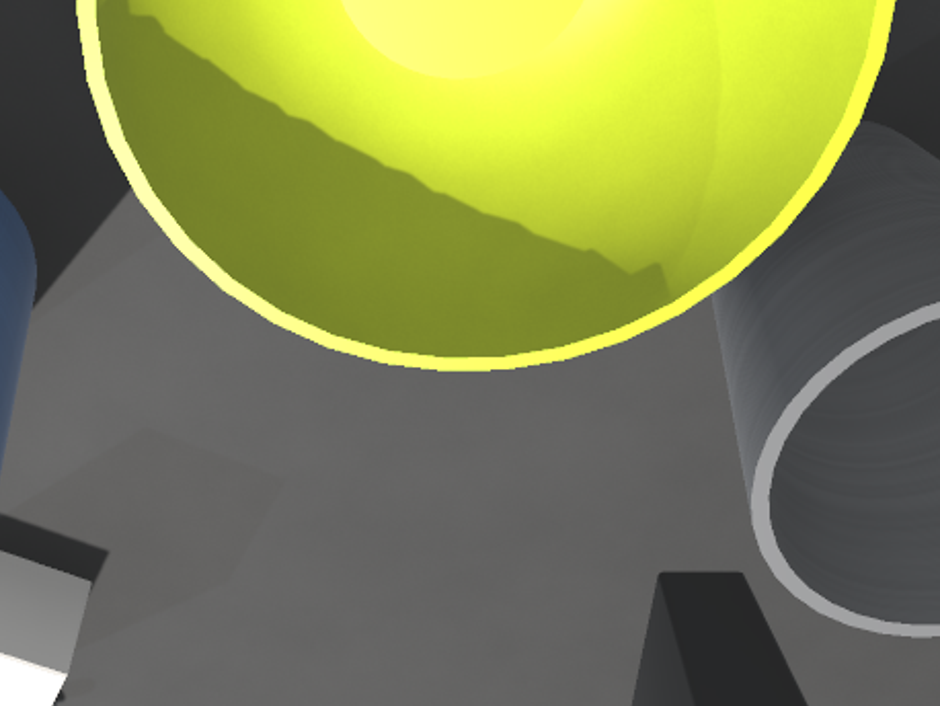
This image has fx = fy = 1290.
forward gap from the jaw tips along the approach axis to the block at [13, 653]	158 millimetres.
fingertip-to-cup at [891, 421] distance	218 millimetres.
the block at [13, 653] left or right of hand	Left.
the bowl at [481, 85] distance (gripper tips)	195 millimetres.
